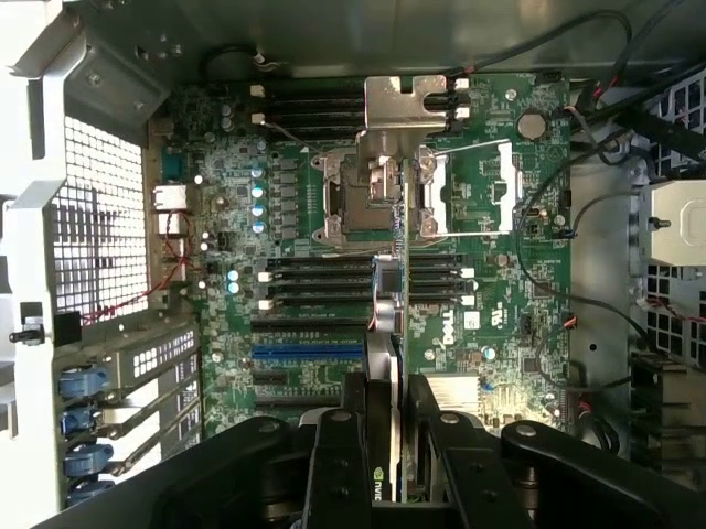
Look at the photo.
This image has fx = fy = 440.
Q: Which is further into the scene, the gpu at 381,353 or the spot at pixel 355,55?
A: the spot at pixel 355,55
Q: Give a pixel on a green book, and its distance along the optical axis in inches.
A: not in frame
